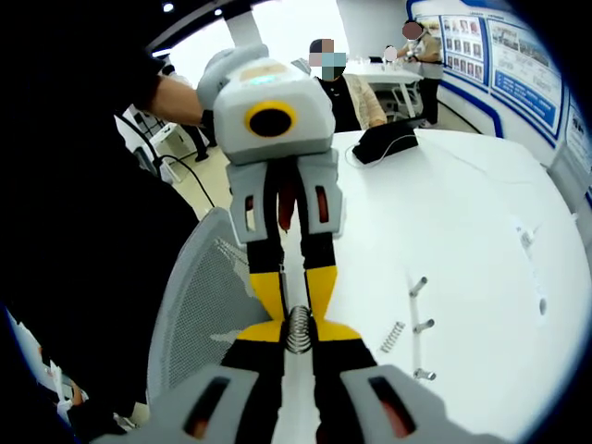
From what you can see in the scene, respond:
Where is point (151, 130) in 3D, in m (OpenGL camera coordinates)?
(-3.626, 2.403, -3.260)

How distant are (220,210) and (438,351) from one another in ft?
1.368

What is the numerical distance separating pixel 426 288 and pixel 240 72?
36.3cm

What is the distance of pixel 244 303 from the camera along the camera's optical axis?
1.043 feet

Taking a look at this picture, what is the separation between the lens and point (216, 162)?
2.513 meters

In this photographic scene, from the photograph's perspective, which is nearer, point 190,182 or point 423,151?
point 423,151

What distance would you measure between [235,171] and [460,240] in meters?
0.407

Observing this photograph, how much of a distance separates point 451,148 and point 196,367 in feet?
2.790

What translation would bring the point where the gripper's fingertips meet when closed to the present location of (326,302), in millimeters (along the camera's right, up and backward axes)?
(14, 14, 6)

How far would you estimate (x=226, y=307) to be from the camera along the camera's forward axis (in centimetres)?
28.6

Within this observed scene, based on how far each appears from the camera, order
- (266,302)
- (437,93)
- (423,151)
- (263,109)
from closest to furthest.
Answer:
(263,109), (266,302), (423,151), (437,93)

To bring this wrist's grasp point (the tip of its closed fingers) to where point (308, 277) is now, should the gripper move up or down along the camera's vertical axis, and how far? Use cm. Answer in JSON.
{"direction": "up", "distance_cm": 3.1}

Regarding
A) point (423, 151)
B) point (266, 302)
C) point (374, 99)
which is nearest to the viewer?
point (266, 302)

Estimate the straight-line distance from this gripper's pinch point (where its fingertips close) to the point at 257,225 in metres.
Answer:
0.072

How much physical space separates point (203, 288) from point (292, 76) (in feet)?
0.938

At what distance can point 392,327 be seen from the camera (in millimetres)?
248

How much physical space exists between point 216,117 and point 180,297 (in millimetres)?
242

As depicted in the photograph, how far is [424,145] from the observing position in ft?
1.607

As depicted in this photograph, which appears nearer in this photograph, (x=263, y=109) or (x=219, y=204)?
(x=263, y=109)

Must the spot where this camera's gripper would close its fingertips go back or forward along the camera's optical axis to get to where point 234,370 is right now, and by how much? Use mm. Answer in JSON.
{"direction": "back", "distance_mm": 72}

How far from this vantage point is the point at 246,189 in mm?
134

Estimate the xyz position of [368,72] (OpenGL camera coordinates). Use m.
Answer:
(0.686, 1.561, -1.380)

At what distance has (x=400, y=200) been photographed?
0.389m

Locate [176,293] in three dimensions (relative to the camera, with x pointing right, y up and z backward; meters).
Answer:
(-0.171, -0.090, -0.220)

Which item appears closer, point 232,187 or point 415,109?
point 232,187

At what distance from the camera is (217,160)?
253.6 centimetres

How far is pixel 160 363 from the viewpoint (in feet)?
0.520
